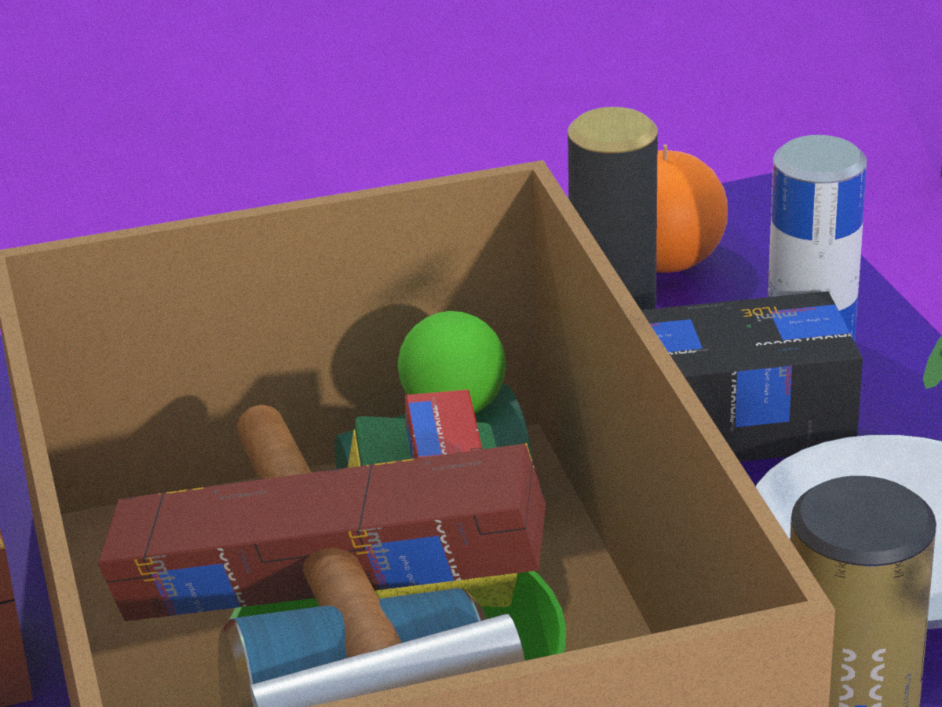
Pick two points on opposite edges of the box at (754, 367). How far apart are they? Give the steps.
Real size ≈ 9.2 cm
Edge pixels: (748, 299), (764, 458)
Size in pixels = √((764 − 748)² + (458 − 299)²) = 160 px
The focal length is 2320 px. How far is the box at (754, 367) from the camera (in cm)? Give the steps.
Depth = focal length × real size ÷ size in pixels = 2320 × 9.2 ÷ 160 = 133.4 cm
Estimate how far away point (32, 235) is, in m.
2.890
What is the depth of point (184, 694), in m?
1.157
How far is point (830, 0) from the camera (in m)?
3.382
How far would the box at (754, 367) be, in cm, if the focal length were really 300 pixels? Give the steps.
Depth = focal length × real size ÷ size in pixels = 300 × 9.2 ÷ 160 = 17.2 cm
